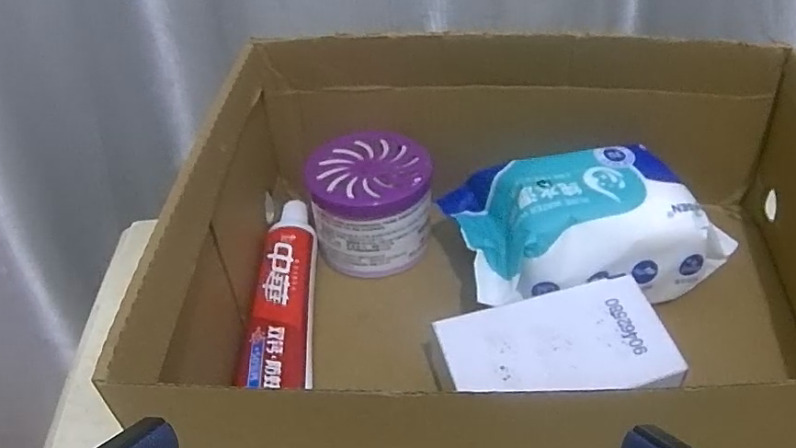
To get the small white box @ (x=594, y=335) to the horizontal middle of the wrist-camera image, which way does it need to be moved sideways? Left.
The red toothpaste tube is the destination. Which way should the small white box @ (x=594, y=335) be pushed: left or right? Left.
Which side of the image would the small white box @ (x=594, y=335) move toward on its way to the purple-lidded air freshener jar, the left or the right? Left.
